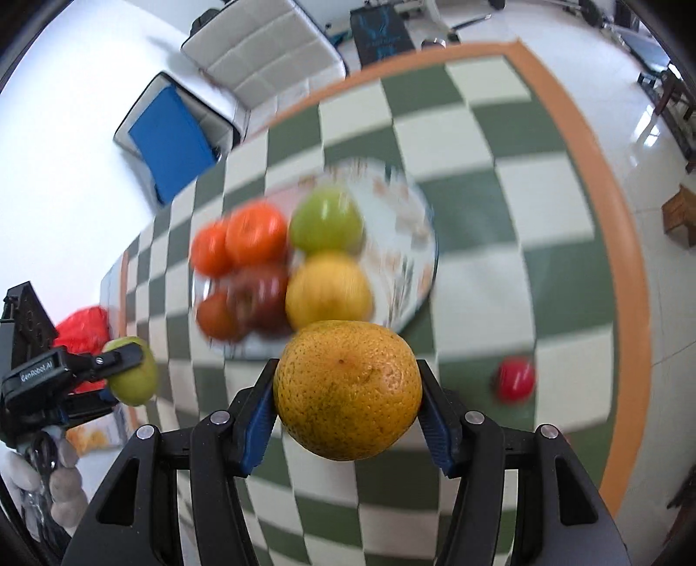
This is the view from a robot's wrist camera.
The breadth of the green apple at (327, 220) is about 5.4cm.
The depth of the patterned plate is 20.6cm.
